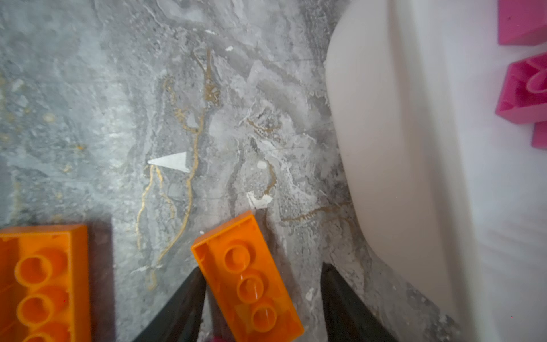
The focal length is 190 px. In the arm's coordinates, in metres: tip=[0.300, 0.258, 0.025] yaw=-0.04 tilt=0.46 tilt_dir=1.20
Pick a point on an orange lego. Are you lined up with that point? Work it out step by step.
Orange lego: at (232, 255)
Going straight down, the gripper lands at: (258, 276)
Error right in the image ≈ -0.012 m
Error up in the image ≈ 0.011 m
Image right, in the arm's axes = (cos(yaw), sin(yaw)) = (cos(-0.04), sin(-0.04)) = (0.999, -0.040)
Image up, in the arm's axes = (-sin(yaw), cos(yaw)) = (0.040, 0.999)
Move = error right * image right + error up * image up = -0.012 * (0.999, -0.040) + 0.011 * (0.040, 0.999) = (-0.012, 0.011) m
New position = tip + move = (0.300, 0.258) + (-0.012, 0.011) = (0.288, 0.269) m
Length of the move = sqrt((-0.012)^2 + 0.011^2) = 0.016 m
Lined up (within 0.02 m)? 0.016 < 0.02, so yes
